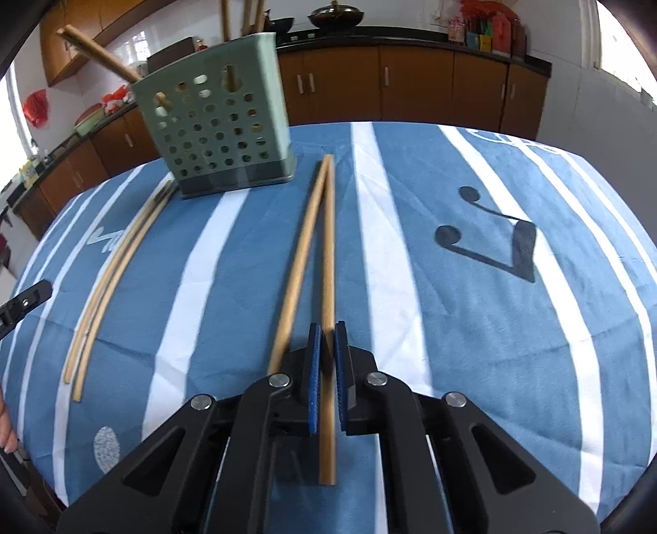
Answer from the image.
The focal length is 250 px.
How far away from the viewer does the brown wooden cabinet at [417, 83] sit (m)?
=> 1.022 m.
